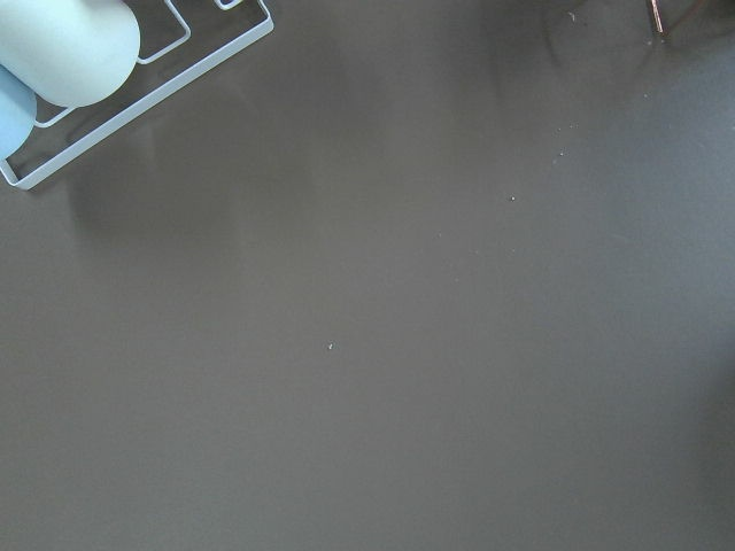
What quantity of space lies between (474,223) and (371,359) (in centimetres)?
12.2

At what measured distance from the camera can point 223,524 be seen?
0.372 meters

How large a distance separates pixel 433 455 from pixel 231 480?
142mm

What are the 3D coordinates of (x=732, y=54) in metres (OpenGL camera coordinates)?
(0.266, 0.164, -0.387)

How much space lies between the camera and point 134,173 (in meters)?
0.390

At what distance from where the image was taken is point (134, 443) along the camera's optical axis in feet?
1.235

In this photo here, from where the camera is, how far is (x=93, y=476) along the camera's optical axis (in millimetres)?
375

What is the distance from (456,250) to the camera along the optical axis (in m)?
0.381

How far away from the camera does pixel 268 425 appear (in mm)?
375

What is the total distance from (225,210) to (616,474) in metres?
0.331

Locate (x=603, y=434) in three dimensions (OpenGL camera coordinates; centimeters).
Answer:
(16.3, -10.8, -37.0)

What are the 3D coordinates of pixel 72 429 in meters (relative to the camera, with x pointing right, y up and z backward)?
(-0.209, -0.107, -0.378)

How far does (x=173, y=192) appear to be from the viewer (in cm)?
38.8

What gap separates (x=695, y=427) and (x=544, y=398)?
4.16 inches

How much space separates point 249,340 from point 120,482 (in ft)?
0.441

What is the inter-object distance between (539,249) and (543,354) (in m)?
0.074

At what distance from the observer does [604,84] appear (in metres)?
0.387

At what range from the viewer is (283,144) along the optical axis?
1.276 ft
